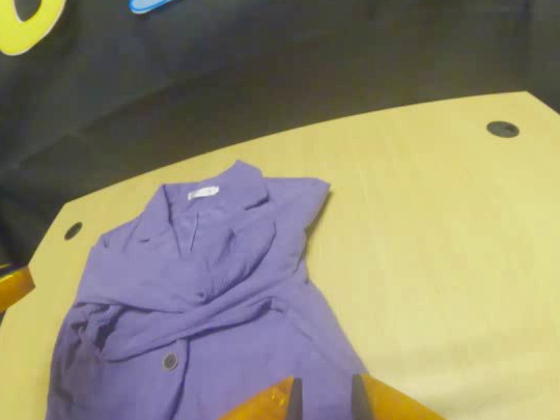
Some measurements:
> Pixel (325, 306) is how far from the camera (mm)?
about 284 mm
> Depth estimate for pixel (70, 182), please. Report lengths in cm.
about 77.4 cm
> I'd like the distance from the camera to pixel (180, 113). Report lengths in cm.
about 63.4 cm
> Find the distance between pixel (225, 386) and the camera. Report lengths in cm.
about 25.5 cm
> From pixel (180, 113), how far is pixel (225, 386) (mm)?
about 568 mm
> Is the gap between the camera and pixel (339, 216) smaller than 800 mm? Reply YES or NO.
YES
